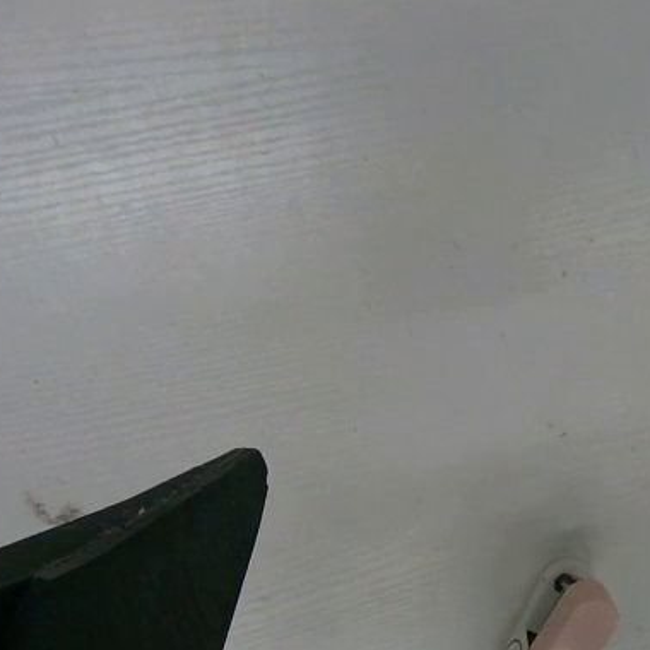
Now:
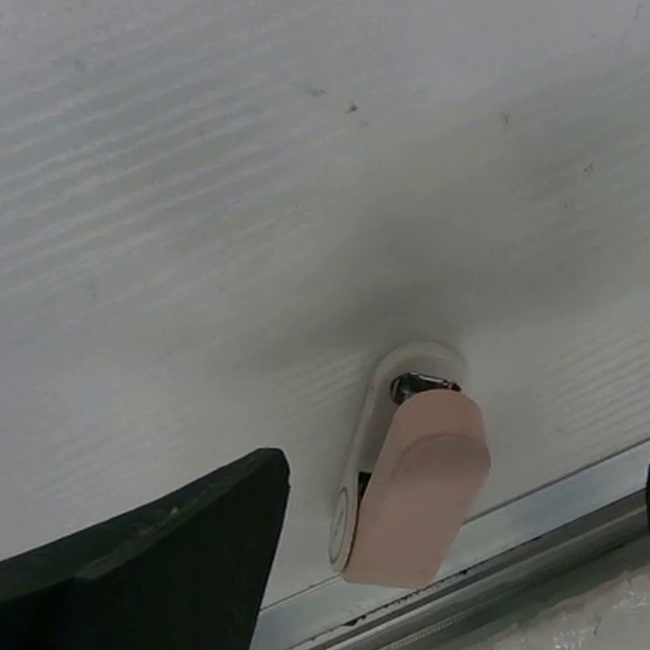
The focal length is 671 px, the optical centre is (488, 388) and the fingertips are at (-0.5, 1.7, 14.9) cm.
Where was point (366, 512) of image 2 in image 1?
out of view
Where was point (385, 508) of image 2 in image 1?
[554, 644]
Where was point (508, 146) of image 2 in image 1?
[633, 460]
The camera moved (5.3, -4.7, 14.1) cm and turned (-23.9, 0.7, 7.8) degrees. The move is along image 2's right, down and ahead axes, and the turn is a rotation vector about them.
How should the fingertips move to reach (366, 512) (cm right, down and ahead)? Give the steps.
Same point in image 1: out of view, so can't triangulate
Depth ≈ 16.0 cm
Right of the camera = (x - centre x) · depth / focal length = (366 - 488) · 16.0 / 671 = -2.9 cm
Down from the camera = (y - centre y) · depth / focal length = (512 - 388) · 16.0 / 671 = 3.0 cm
From the fingertips = (right, down, depth) - fingertips = (-2.9, 3.0, 16.0) - (-0.5, 1.7, 14.9) = (-2.4, 1.3, 1.1) cm
Is that point where the fingertips would close? maybe
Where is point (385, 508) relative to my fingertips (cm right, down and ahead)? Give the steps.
Same point in image 1: (554, 644)
Lens distortion: small
With the camera's turn undone = (554, 644) rotated by (23.9, -0.7, -7.8) degrees = (555, 343)
Parallax in x = 555 - 385 = 170 px
Pixels from centre = 555 - 488 = 67 px
Depth = (focal length · move right - pixels from centre · move ahead) / parallax = (671 · 5.3 - 67 · 14.1) / 170 = (3556.3 - 944.7) / 170 = 2611.6 / 170 = 15.4 cm
Right of the camera = (x - centre x) · depth / focal length = (385 - 488) · 15.4 / 671 = -2.4 cm
Down from the camera = (y - centre y) · depth / focal length = (508 - 388) · 15.4 / 671 = 2.8 cm
From the fingertips = (right, down, depth) - fingertips = (-2.4, 2.8, 15.4) - (-0.5, 1.7, 14.9) = (-1.9, 1.1, 0.5) cm
Is that point where the fingertips would close? maybe
